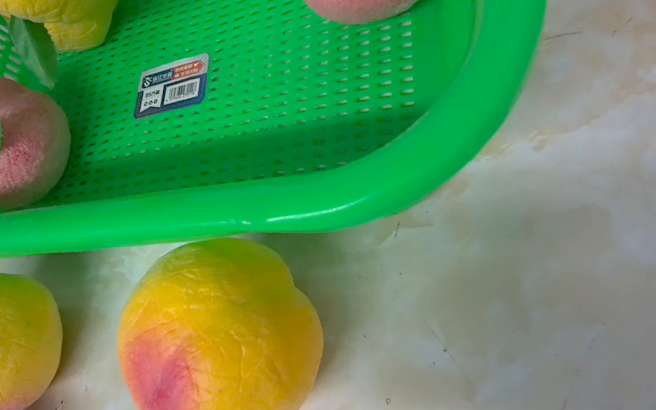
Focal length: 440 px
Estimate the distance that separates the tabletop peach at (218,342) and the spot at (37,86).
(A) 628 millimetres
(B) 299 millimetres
B

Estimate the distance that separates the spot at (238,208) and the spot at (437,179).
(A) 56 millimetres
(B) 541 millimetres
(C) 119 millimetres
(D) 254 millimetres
A

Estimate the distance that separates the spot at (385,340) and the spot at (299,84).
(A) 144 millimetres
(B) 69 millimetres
A

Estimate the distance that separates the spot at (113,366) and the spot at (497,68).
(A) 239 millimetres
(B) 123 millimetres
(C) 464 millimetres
A

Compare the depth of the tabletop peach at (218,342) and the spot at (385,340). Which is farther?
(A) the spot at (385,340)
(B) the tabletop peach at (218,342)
A

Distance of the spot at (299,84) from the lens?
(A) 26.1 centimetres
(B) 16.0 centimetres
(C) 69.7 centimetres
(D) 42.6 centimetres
A

